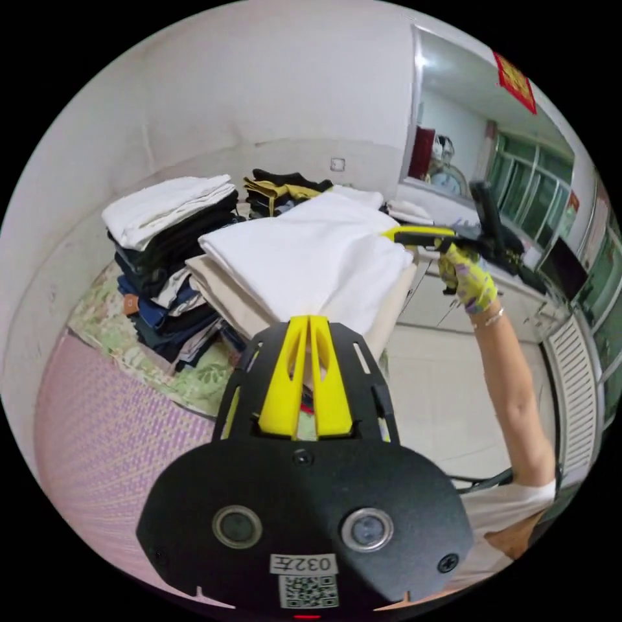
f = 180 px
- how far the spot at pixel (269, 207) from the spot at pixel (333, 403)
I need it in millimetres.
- about 558 mm
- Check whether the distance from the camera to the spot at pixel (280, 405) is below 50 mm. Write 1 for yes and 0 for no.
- 0
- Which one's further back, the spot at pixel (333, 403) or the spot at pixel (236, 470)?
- the spot at pixel (333, 403)
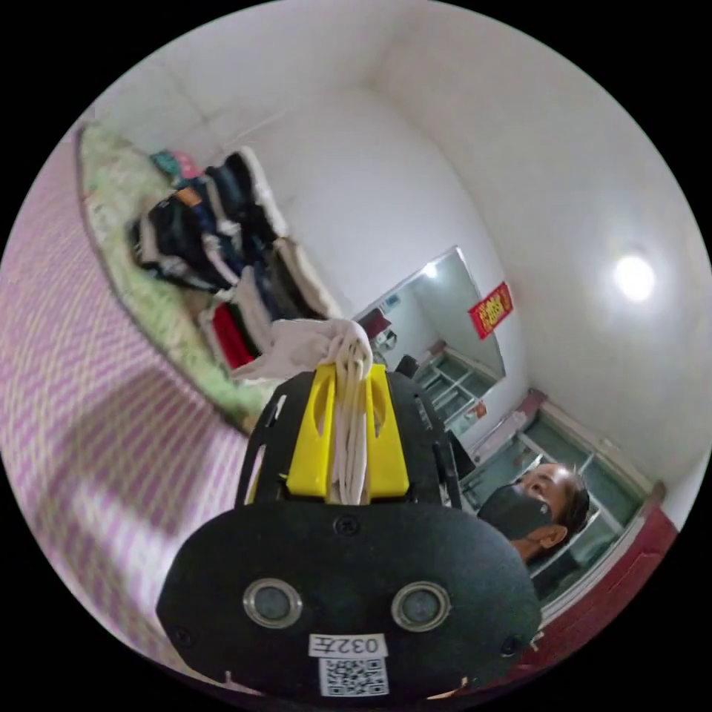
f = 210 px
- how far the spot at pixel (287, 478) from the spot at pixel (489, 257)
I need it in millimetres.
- about 2288 mm
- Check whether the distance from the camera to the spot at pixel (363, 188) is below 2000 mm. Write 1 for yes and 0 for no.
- 1
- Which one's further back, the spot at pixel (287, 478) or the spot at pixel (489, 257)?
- the spot at pixel (489, 257)
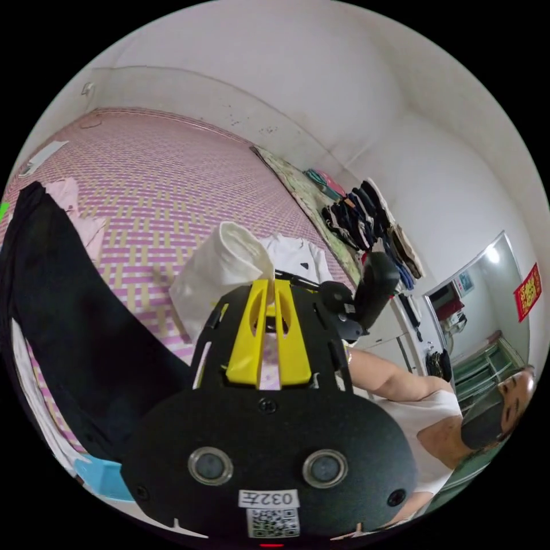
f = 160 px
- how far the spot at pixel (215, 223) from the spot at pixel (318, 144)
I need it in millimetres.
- about 1803 mm
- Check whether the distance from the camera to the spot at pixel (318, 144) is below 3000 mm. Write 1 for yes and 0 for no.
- 1
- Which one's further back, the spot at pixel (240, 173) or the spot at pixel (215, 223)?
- the spot at pixel (240, 173)
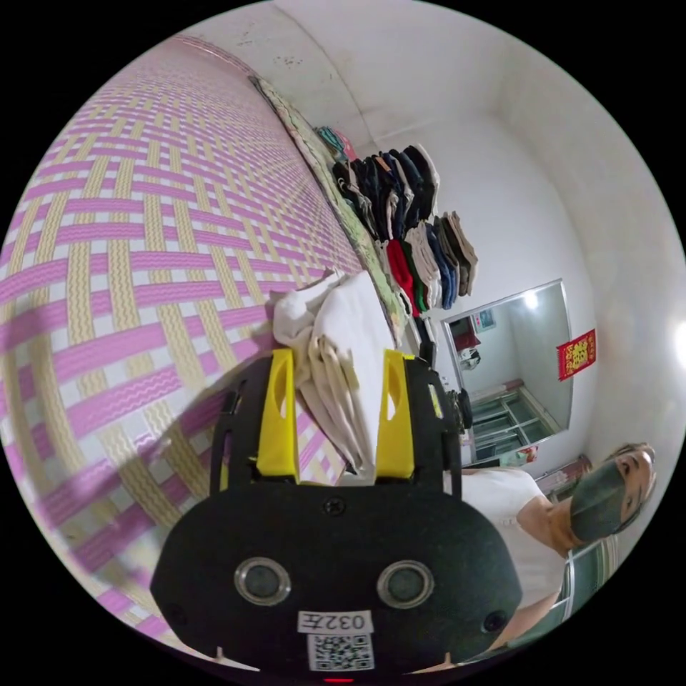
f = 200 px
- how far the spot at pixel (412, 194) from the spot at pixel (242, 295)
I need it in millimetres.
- about 896 mm
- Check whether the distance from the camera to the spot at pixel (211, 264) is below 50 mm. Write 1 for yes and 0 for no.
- 0
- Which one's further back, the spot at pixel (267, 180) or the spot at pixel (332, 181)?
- the spot at pixel (332, 181)
